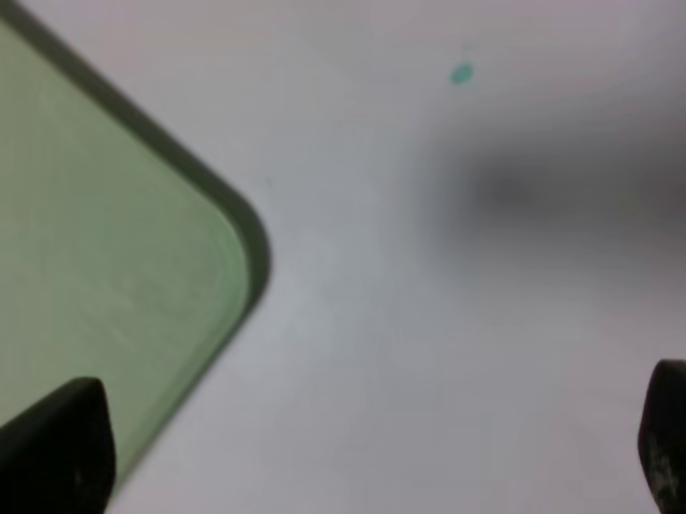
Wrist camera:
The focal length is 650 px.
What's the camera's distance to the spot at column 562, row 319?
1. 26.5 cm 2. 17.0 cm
1.
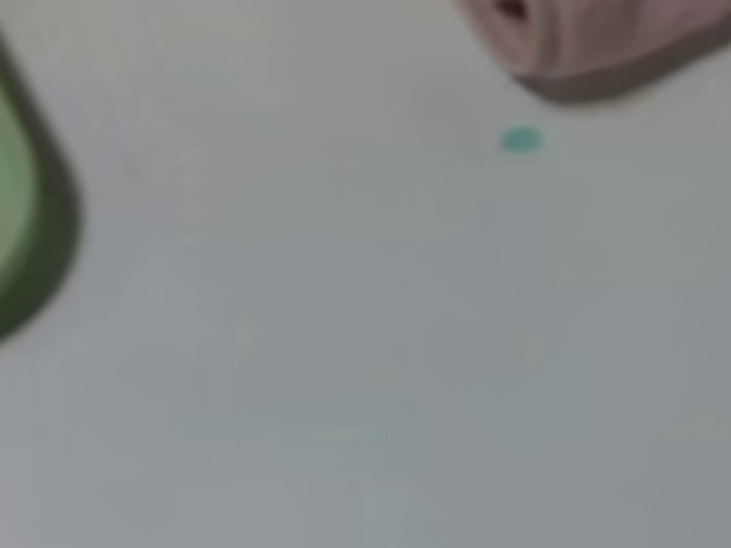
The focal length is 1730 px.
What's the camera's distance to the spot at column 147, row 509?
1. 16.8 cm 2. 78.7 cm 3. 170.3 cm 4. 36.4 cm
4.
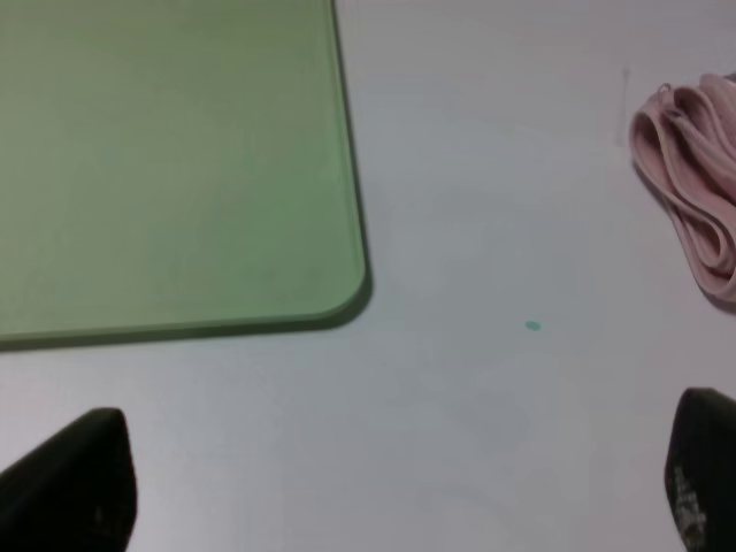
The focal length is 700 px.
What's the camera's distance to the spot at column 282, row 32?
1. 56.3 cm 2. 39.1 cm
1.
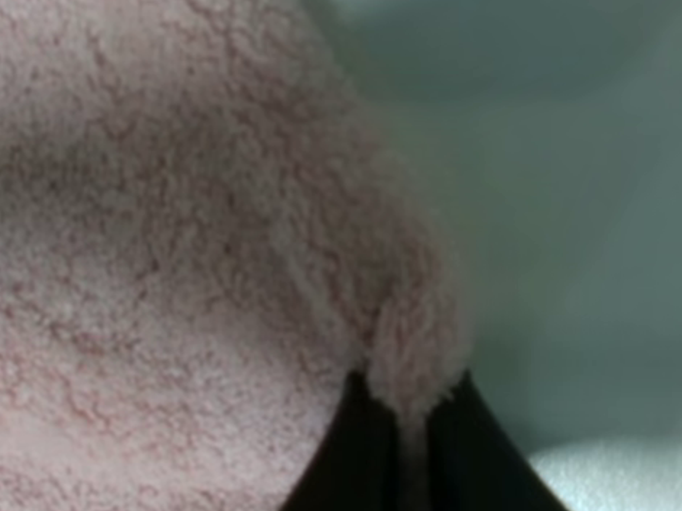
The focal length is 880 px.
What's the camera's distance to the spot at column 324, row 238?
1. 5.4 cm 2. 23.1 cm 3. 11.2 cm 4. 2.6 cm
3.
